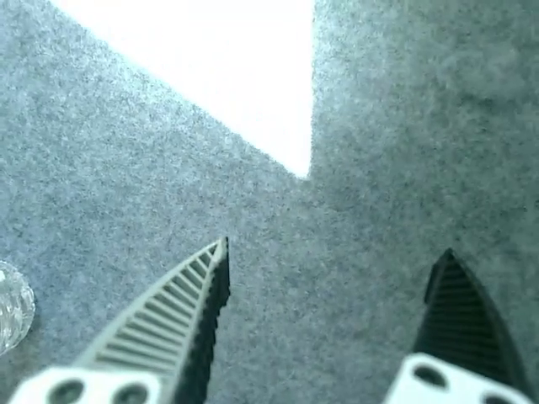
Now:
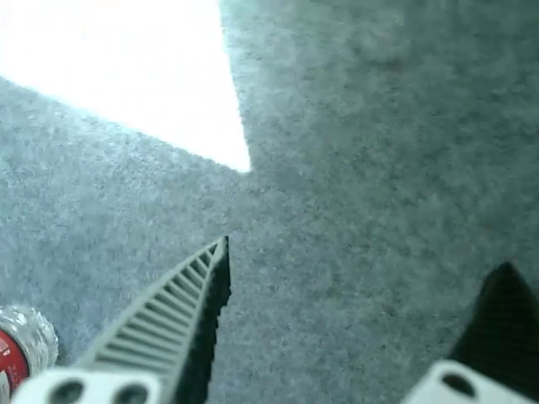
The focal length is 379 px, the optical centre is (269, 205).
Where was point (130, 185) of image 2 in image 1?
[168, 160]
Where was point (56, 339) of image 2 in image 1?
[33, 309]
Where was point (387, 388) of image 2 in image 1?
out of view
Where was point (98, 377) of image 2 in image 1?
on the gripper
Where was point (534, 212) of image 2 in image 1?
out of view
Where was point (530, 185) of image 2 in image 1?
out of view
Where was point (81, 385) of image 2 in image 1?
on the gripper
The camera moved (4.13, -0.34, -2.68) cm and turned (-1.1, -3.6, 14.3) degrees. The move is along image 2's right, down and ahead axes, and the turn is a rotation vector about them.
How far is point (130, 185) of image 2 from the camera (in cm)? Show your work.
Same point in image 1: (168, 160)
Lens distortion: small
Corrected for the turn = (168, 160) rotated by (1.1, 3.6, -14.3) degrees = (184, 177)
Parallax in x = 184 − 130 = 54 px
Pixels from centre = 184 − 269 = -85 px
Depth = (focal length × move right − pixels from centre × move ahead) ÷ parallax = (379 × 4.13 − (-85) × (-2.68)) ÷ 54 = (1565.27 − 227.8) ÷ 54 = 1337.47 ÷ 54 = 24.8 cm
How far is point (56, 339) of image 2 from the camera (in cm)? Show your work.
Same point in image 1: (33, 309)
Lens distortion: small
Corrected for the turn = (33, 309) rotated by (1.1, 3.6, -14.3) degrees = (96, 348)
Parallax in x = 96 − 56 = 40 px
Pixels from centre = 96 − 269 = -173 px
Depth = (focal length × move right − pixels from centre × move ahead) ÷ parallax = (379 × 4.13 − (-173) × (-2.68)) ÷ 40 = (1565.27 − 463.64) ÷ 40 = 1101.63 ÷ 40 = 27.5 cm
